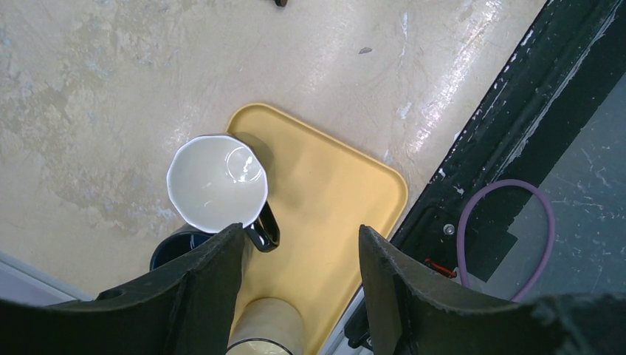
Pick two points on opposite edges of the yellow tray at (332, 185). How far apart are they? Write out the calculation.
Physical size ≈ 23.6 cm
Edge pixels: (247, 304), (330, 137)
Size in the image = √((330 − 247)² + (304 − 137)²) = 186 px
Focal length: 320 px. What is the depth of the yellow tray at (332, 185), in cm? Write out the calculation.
Depth = focal length × physical size ÷ size in the image = 320 × 23.6 ÷ 186 = 40.6 cm
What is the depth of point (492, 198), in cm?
36.7
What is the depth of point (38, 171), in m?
0.377
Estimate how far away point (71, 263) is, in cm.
40.0
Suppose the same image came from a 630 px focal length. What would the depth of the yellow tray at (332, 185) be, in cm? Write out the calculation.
Depth = focal length × physical size ÷ size in the image = 630 × 23.6 ÷ 186 = 79.9 cm
